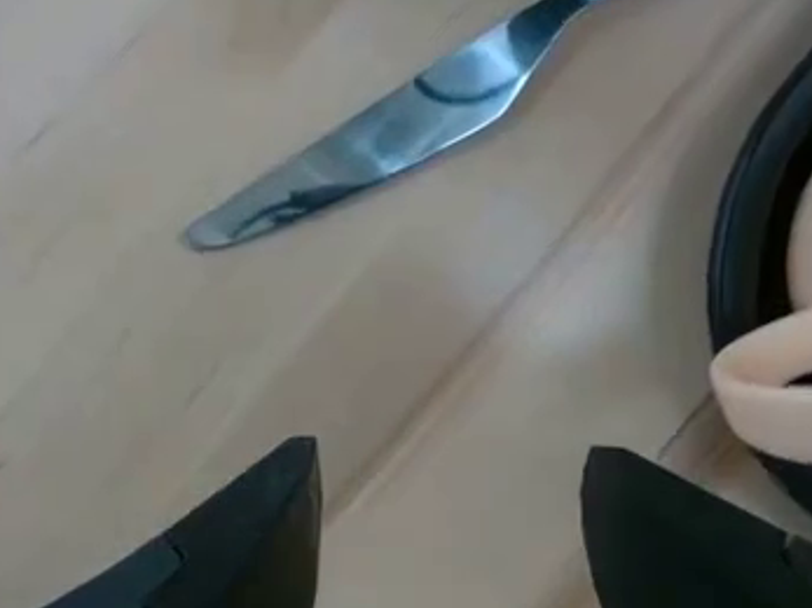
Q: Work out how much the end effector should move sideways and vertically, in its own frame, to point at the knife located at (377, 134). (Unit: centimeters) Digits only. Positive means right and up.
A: (-1.2, 3.9)
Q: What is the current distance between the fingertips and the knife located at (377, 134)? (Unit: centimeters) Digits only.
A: 10.1
